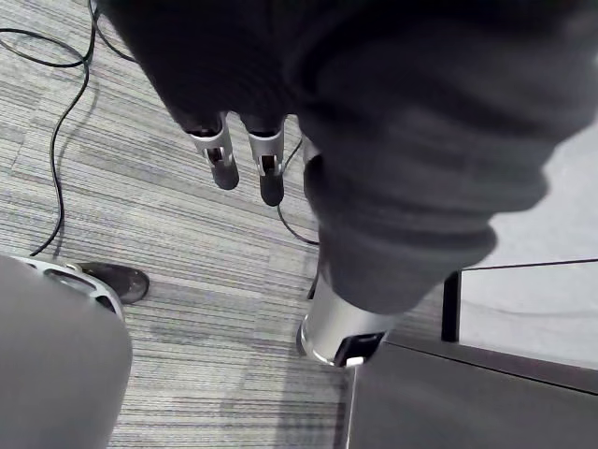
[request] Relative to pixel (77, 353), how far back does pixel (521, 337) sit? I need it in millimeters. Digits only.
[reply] 497
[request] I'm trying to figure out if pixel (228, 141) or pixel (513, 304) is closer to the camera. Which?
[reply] pixel (228, 141)
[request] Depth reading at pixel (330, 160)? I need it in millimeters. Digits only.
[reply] 63
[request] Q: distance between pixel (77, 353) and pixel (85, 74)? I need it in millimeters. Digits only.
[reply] 617
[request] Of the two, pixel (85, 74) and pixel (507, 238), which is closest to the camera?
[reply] pixel (85, 74)
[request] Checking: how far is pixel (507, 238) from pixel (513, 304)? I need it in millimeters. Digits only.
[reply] 169
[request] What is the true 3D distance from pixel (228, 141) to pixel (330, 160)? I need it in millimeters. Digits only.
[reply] 102
